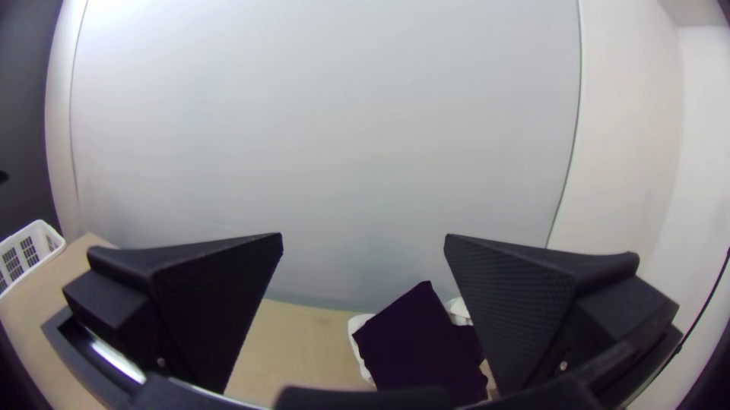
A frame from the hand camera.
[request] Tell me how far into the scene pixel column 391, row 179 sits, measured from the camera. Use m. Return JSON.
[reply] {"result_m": 0.579}
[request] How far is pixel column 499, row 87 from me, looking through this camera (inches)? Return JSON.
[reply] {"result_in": 20.6}
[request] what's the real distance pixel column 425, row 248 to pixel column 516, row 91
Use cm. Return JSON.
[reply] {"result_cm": 44.7}
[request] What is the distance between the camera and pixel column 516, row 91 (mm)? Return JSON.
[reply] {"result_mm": 523}
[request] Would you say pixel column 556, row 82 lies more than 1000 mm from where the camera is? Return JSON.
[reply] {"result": false}
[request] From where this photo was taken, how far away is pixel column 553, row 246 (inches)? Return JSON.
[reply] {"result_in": 24.4}
